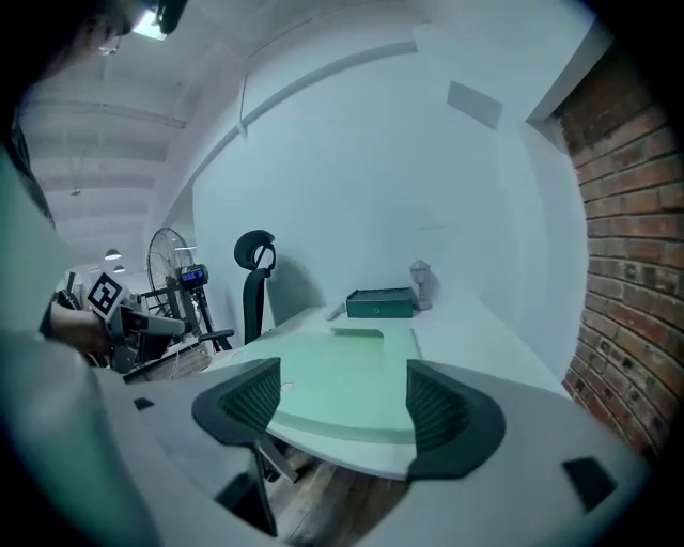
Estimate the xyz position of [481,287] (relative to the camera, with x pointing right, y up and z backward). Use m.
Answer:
(0.544, -0.041, -0.513)

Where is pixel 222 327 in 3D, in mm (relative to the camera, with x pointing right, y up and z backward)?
(-1215, -510, -1387)

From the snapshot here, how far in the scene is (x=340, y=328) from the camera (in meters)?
0.488

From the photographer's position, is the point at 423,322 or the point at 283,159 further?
the point at 283,159

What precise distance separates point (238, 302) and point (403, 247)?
4.073ft

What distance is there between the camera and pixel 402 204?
58.9cm

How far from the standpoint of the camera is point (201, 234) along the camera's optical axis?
4.194ft

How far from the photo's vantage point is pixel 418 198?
56.0 centimetres

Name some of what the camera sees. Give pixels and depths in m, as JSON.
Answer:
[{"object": "box", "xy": [379, 303], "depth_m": 0.556}]

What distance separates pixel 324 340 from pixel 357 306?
188 millimetres

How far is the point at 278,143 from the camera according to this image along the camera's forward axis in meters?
0.755

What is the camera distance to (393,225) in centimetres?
61.9

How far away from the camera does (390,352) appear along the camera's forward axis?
334 mm

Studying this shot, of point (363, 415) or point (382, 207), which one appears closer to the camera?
point (363, 415)

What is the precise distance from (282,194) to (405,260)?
723 millimetres

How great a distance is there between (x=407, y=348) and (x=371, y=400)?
15.5 centimetres

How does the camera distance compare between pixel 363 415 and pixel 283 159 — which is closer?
pixel 363 415

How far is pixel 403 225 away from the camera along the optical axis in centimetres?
60.4
